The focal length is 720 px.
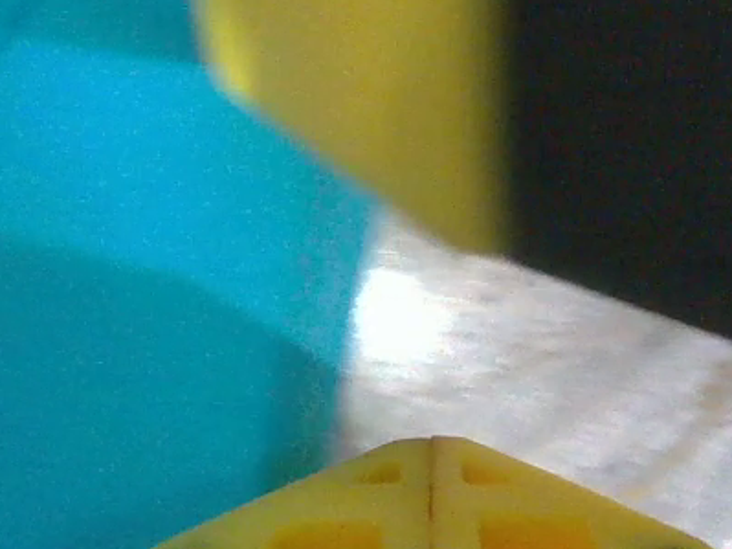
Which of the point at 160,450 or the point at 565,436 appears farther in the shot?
the point at 565,436

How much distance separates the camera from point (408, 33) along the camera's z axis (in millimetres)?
46

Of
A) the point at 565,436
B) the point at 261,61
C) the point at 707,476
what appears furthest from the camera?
the point at 707,476

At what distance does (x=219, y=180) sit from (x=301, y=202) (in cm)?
1.1

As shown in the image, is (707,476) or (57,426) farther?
(707,476)

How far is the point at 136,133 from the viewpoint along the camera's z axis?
0.074 metres

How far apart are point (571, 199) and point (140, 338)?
53mm

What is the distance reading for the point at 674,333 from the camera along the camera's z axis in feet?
0.462

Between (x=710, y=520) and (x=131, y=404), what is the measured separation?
14.4 centimetres

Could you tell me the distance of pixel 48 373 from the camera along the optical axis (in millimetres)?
76

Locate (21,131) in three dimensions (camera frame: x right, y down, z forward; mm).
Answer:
(-32, -14, 68)

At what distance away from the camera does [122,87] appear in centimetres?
7.2

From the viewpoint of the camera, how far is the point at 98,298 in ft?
0.252

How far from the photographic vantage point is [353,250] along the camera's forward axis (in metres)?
0.093

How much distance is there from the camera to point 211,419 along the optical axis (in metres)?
0.088

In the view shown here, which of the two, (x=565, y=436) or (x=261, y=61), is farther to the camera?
(x=565, y=436)

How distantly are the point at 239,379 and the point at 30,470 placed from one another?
0.077ft

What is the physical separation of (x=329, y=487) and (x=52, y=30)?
0.175ft

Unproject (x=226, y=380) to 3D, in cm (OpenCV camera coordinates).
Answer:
(-1.6, 1.2, 8.8)

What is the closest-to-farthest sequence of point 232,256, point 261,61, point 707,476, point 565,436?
point 261,61, point 232,256, point 565,436, point 707,476

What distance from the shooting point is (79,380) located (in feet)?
0.256

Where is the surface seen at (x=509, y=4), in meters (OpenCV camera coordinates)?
(0.009, -0.016, 0.042)
